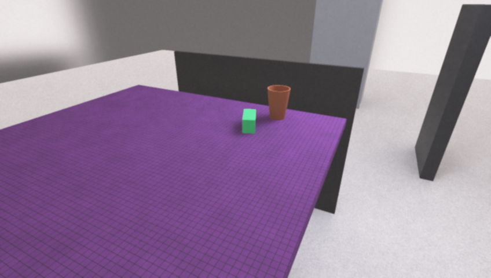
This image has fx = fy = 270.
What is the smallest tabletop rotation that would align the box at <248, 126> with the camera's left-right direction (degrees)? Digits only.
87
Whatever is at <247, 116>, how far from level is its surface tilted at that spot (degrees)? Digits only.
0
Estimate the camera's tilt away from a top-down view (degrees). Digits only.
63
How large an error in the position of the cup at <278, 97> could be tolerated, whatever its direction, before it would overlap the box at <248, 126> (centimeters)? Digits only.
6
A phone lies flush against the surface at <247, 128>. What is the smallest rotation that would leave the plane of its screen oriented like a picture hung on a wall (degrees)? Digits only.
0
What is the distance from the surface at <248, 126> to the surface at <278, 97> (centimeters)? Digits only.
15
